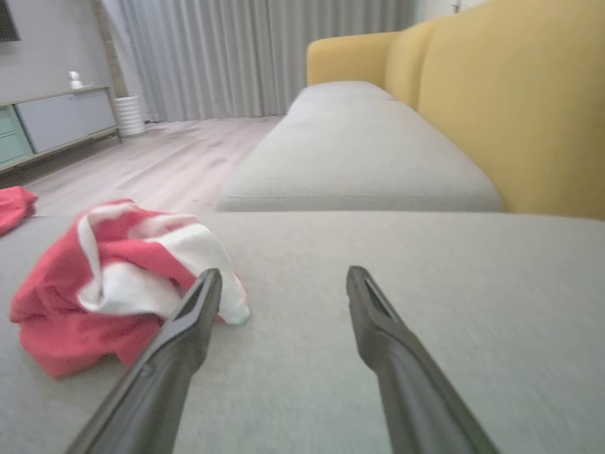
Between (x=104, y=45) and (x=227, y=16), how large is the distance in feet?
4.094

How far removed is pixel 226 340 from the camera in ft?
0.704

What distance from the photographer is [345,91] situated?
5.881 feet

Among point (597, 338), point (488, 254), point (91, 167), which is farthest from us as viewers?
point (91, 167)

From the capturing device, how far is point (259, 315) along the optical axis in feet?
0.772

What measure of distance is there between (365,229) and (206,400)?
0.251 meters

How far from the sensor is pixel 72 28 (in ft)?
8.651

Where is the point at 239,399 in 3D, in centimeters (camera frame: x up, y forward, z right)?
(-10.4, 17.7, -3.8)

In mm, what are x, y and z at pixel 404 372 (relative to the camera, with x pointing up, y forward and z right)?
(-32, 67, 22)

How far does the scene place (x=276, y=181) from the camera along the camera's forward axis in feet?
2.035

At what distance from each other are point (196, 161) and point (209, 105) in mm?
1881

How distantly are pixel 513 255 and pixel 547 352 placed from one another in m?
0.126

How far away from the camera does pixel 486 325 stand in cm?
22.5

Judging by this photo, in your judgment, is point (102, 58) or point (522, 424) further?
point (102, 58)

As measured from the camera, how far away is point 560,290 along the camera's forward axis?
261 millimetres

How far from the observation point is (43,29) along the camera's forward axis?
2.363 metres

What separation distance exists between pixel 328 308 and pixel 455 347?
90 mm

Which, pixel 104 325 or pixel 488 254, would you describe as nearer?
pixel 104 325

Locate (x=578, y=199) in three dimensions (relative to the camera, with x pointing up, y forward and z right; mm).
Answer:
(42, 501, 424)

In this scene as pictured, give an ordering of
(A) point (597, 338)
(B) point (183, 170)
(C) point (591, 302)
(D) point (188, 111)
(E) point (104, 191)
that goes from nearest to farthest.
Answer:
(A) point (597, 338) → (C) point (591, 302) → (E) point (104, 191) → (B) point (183, 170) → (D) point (188, 111)

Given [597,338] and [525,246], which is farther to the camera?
[525,246]

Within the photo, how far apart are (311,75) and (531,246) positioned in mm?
2744

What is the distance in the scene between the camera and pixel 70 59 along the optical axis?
262.7 centimetres
